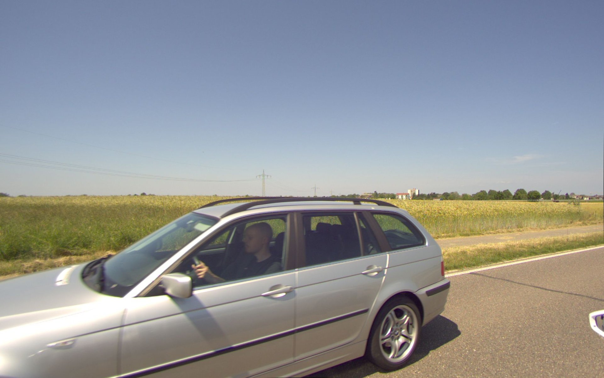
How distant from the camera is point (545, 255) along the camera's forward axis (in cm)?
788

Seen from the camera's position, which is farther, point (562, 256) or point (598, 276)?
point (562, 256)

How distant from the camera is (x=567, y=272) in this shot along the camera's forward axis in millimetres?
6092

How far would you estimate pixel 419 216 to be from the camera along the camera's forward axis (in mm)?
3254

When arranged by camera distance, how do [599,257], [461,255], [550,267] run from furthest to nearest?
[599,257] > [550,267] > [461,255]

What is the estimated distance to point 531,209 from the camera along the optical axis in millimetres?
21931

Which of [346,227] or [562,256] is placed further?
[562,256]

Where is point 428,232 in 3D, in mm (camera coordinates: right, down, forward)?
(1256, 405, 3134)

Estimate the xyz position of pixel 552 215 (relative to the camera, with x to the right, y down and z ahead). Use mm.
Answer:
(18832, 1754, 23472)

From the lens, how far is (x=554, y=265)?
6735mm

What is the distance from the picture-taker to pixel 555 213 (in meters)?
23.8

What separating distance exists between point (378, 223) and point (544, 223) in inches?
923

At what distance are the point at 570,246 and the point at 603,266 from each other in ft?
10.3

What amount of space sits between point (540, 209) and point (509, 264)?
78.6 ft

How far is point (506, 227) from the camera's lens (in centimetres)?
1811

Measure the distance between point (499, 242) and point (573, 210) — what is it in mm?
29940

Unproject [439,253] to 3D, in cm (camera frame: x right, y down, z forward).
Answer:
(136, 60, 311)

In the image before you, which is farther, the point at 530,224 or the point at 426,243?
the point at 530,224

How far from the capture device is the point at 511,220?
2011 cm

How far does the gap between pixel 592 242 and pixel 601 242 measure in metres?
0.35

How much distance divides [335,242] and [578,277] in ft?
16.3

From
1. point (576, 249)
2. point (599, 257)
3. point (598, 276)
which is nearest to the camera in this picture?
point (598, 276)

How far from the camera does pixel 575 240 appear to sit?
10320mm
